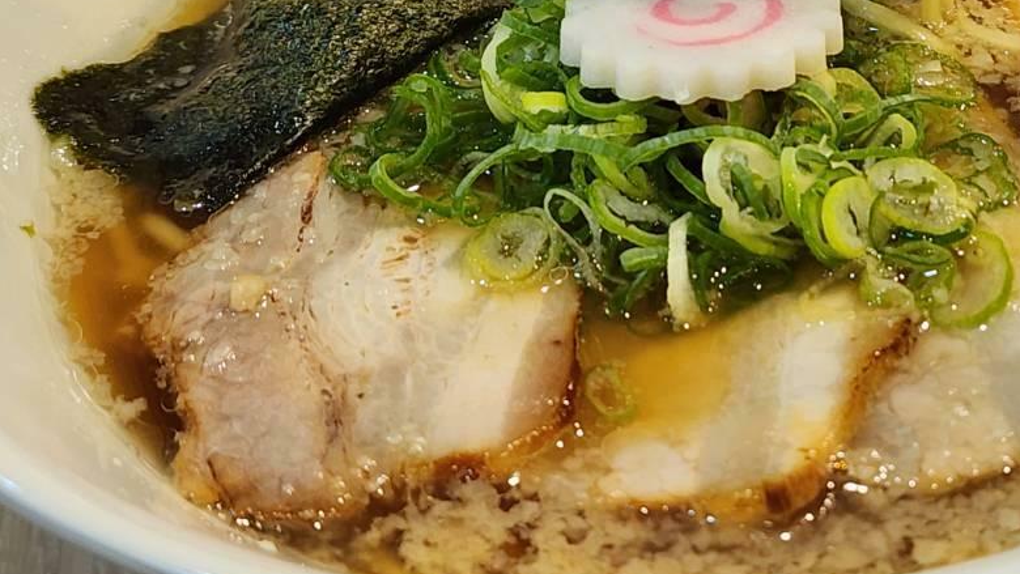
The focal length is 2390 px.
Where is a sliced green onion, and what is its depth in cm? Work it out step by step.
Position in the image: (683, 279)
Edge pixels: (676, 217), (688, 326)
Apparent size = √((688 − 676)² + (326 − 217)²) = 110 px
Actual size ≈ 1.2 cm
Depth = focal length × actual size / apparent size = 2390 × 1.2 / 110 = 26.1 cm
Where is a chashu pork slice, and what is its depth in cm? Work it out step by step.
Position in the image: (347, 351)
Edge pixels: (145, 339), (570, 362)
Apparent size = √((570 − 145)² + (362 − 339)²) = 426 px
Actual size ≈ 4.8 cm
Depth = focal length × actual size / apparent size = 2390 × 4.8 / 426 = 26.9 cm
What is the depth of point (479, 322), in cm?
27.3
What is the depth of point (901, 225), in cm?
27.8
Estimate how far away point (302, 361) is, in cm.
27.0
